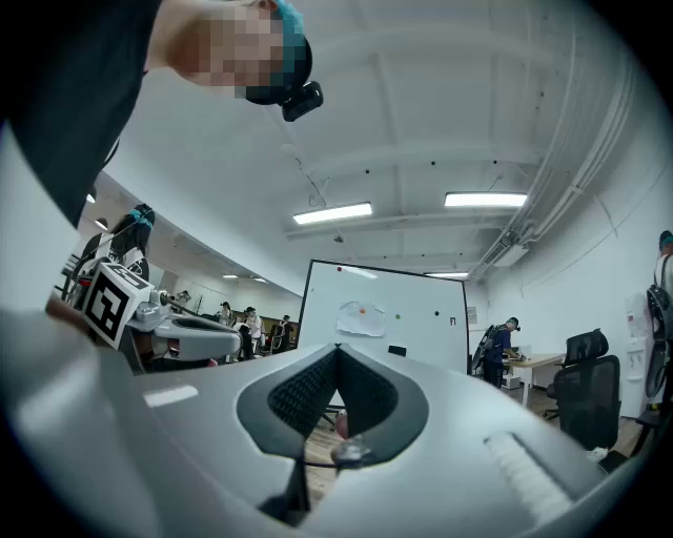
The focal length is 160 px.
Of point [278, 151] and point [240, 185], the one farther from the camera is point [240, 185].
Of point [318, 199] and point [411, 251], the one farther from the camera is point [411, 251].
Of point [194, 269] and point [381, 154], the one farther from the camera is point [194, 269].
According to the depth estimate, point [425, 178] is 7.6 feet from the camera.
